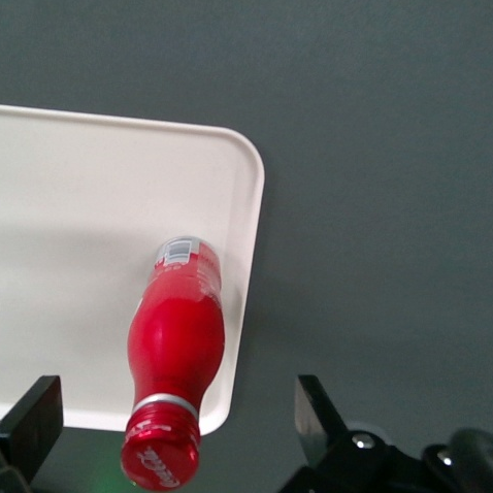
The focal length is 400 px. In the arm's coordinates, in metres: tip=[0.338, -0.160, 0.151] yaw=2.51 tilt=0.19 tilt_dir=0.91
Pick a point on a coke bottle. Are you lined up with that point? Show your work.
Coke bottle: pixel (177, 328)
Going straight down, the gripper lands at: (174, 382)
Gap right in the picture ~ 0.000 m
Gap up in the picture ~ 0.009 m
Picture right, in the arm's axes = (cos(yaw), sin(yaw)) = (cos(2.51), sin(2.51)) = (-0.807, 0.590)
Picture up, in the arm's axes = (-sin(yaw), cos(yaw)) = (-0.590, -0.807)
Move = gap right * picture right + gap up * picture up = 0.000 * (-0.807, 0.590) + 0.009 * (-0.590, -0.807) = (-0.005, -0.007) m
Goal = tip + move = (0.338, -0.160) + (-0.005, -0.007) = (0.333, -0.167) m
Distance to move = sqrt((-0.005)**2 + (-0.007)**2) = 0.009 m
Lined up (within 0.02 m)? 0.009 < 0.02, so yes
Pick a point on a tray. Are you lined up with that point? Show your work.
Tray: pixel (17, 222)
Going straight down, the gripper lands at: (174, 382)
Gap right in the picture ~ -0.126 m
Gap up in the picture ~ 0.028 m
Picture right, in the arm's axes = (cos(yaw), sin(yaw)) = (cos(2.51), sin(2.51)) = (-0.807, 0.590)
Picture up, in the arm's axes = (-sin(yaw), cos(yaw)) = (-0.590, -0.807)
Move = gap right * picture right + gap up * picture up = -0.126 * (-0.807, 0.590) + 0.028 * (-0.590, -0.807) = (0.085, -0.097) m
Goal = tip + move = (0.338, -0.160) + (0.085, -0.097) = (0.423, -0.257) m
Distance to move = sqrt(0.085**2 + (-0.097)**2) = 0.129 m
Lined up (within 0.02 m)? 0.129 >= 0.02, so no
